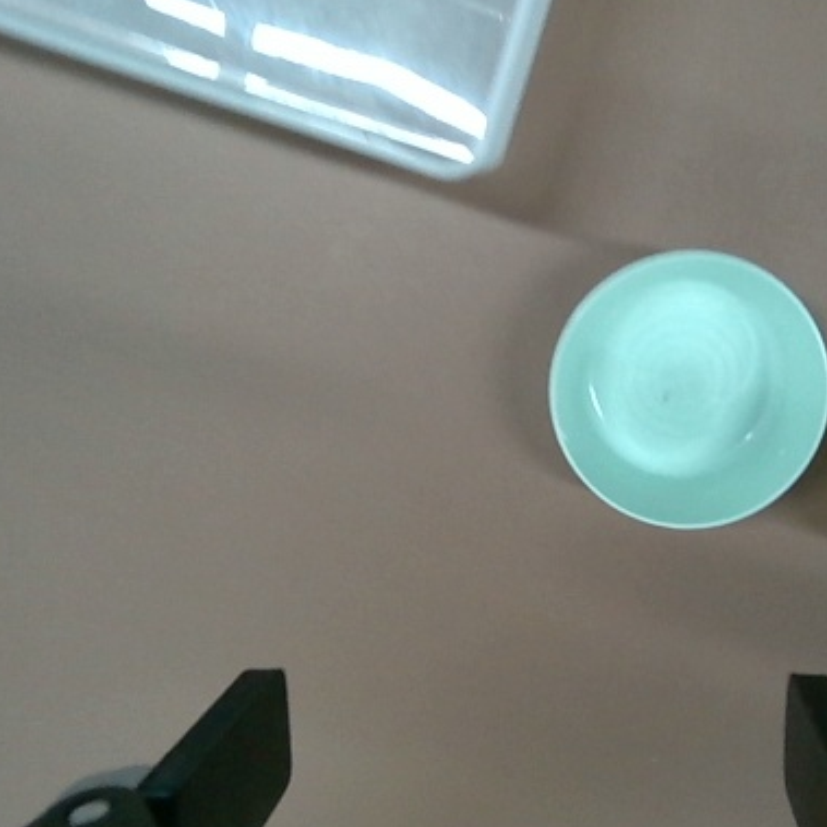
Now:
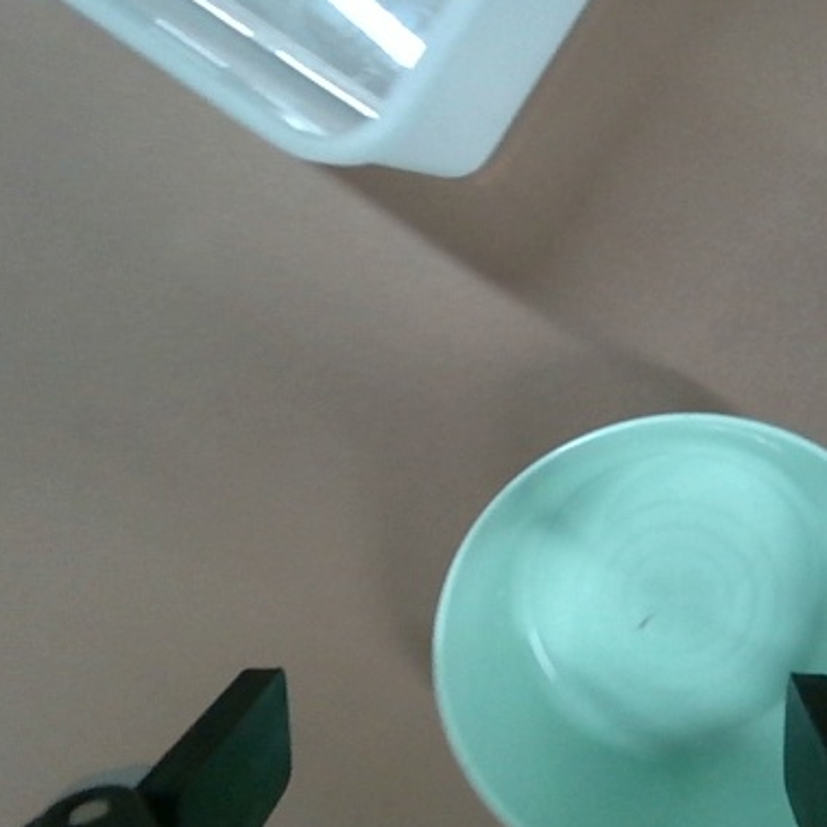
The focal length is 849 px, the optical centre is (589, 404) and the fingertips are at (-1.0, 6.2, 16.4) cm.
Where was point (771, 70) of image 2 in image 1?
[653, 56]
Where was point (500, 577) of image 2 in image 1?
[577, 392]
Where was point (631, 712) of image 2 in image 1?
[671, 453]
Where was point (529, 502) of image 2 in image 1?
[581, 344]
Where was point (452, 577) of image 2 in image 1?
[552, 395]
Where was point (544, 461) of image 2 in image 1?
[580, 316]
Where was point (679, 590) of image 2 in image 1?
[681, 373]
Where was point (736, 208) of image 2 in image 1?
[653, 141]
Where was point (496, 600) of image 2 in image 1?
[579, 405]
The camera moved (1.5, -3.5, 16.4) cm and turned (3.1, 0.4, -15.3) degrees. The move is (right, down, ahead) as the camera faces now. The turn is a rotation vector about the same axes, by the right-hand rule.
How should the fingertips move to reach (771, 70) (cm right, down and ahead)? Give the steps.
Match in image 1: (653, 56)
Lens distortion: small
Corrected for the turn = (653, 56) rotated by (-3.1, -0.4, 15.3) degrees = (728, 136)
Parallax in y = 136 − 70 = 66 px
Pixels from centre = 136 − 404 = -268 px
Depth = (focal length × move down − pixels from centre × move ahead) ÷ parallax = (849 × (-3.5) − (-268) × 16.4) ÷ 66 = (-2971.5 − (-4395.2)) ÷ 66 = 1423.7 ÷ 66 = 21.6 cm
Right of the camera = (x − centre x) × depth ÷ focal length = (771 − 589) × 21.6 ÷ 849 = 4.6 cm
Down from the camera = (y − centre y) × depth ÷ focal length = (70 − 404) × 21.6 ÷ 849 = -8.5 cm
From the fingertips = (right, down, depth) − fingertips = (4.6, -8.5, 21.6) − (-1.0, 6.2, 16.4) = (5.6, -14.7, 5.2) cm
Between the fingers? no
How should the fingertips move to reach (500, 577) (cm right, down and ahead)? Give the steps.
Match in image 1: (577, 392)
Lens distortion: small
Corrected for the turn = (577, 392) rotated by (-3.1, -0.4, 15.3) degrees = (569, 434)
Parallax in y = 434 − 577 = -143 px
Pixels from centre = 434 − 404 = 30 px
Depth = (focal length × move down − pixels from centre × move ahead) ÷ parallax = (849 × (-3.5) − 30 × 16.4) ÷ (-143) = (-2971.5 − 492) ÷ (-143) = -3463.5 ÷ (-143) = 24.2 cm
Right of the camera = (x − centre x) × depth ÷ focal length = (500 − 589) × 24.2 ÷ 849 = -2.5 cm
Down from the camera = (y − centre y) × depth ÷ focal length = (577 − 404) × 24.2 ÷ 849 = 4.9 cm
From the fingertips = (right, down, depth) − fingertips = (-2.5, 4.9, 24.2) − (-1.0, 6.2, 16.4) = (-1.5, -1.3, 7.8) cm
Between the fingers? no
